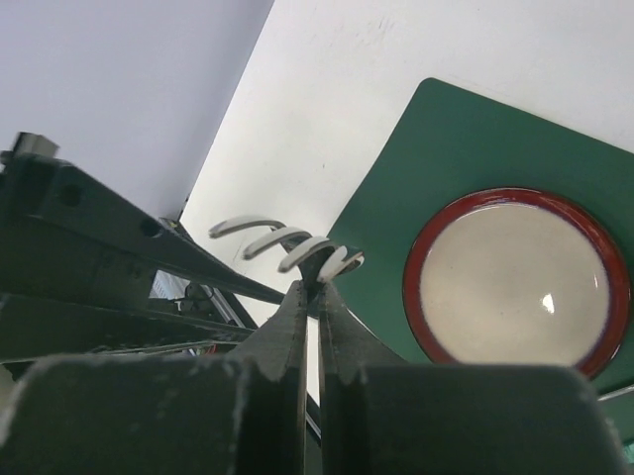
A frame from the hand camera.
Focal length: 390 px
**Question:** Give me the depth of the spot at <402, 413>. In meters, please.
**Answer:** 0.031 m

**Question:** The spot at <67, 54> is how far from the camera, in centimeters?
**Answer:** 60.4 cm

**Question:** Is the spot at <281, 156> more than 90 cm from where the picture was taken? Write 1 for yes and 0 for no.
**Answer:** 0

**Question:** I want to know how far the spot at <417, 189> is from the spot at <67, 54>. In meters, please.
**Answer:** 0.582 m

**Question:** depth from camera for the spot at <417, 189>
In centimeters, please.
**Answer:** 45.5 cm

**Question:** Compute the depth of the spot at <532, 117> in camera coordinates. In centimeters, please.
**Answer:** 38.1 cm

